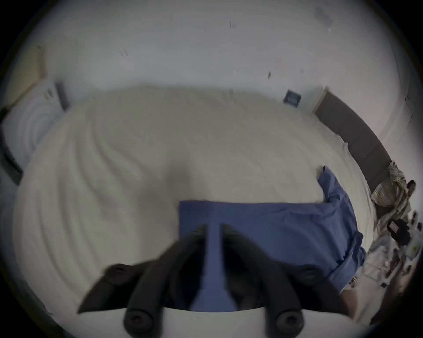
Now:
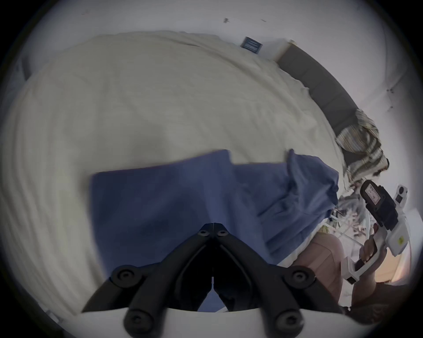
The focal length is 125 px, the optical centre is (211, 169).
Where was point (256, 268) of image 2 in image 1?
on the gripper
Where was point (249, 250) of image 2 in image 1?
on the gripper
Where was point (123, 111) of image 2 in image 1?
hidden
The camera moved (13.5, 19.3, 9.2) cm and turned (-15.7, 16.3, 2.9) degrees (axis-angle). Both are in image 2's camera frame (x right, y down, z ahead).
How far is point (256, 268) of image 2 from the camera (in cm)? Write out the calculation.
In image 1: it moves with the camera, so can't triangulate
Depth ≈ 4.7 cm
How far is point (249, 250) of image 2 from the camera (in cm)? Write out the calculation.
In image 1: it moves with the camera, so can't triangulate
Depth ≈ 6.2 cm
